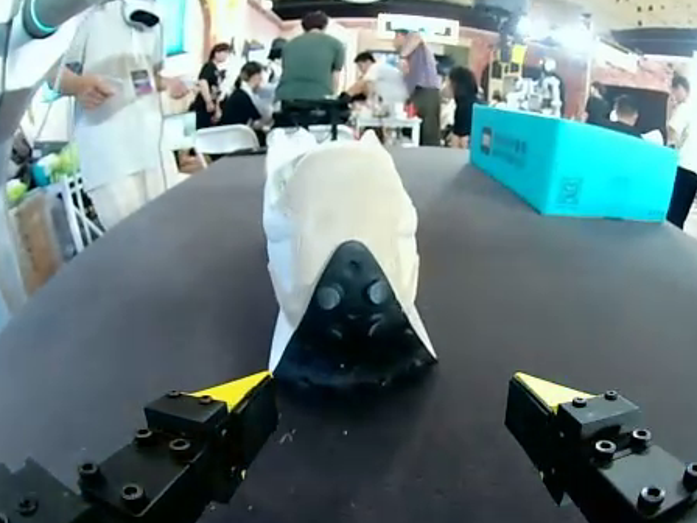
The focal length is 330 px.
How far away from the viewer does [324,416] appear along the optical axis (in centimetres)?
15.3

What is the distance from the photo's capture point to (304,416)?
153 millimetres

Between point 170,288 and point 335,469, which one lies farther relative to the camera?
point 170,288

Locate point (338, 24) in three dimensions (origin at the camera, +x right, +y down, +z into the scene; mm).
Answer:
(-368, -4629, 5217)

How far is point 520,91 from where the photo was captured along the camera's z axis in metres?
3.800

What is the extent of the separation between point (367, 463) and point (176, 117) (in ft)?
9.474

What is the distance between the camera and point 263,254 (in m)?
0.316

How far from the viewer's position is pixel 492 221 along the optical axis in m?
0.378

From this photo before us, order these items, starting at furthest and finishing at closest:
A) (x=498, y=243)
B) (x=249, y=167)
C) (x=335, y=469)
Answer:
(x=249, y=167)
(x=498, y=243)
(x=335, y=469)

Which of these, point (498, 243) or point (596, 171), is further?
point (596, 171)

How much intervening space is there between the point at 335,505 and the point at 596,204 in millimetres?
502

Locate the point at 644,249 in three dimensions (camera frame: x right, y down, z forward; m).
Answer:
(0.384, -0.015, 0.298)

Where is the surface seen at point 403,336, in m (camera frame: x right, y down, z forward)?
(0.025, 0.035, 0.148)

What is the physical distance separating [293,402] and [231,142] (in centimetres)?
183.4

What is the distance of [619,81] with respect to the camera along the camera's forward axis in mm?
3200

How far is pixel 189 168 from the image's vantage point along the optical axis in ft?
8.119

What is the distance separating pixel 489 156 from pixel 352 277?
22.64 inches

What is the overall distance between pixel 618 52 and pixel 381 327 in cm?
602.1

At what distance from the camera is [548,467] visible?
0.065m

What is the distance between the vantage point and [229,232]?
1.211ft

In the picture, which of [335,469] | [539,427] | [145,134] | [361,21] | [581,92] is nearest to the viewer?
[539,427]

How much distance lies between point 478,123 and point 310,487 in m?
0.707

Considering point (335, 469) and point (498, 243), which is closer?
point (335, 469)
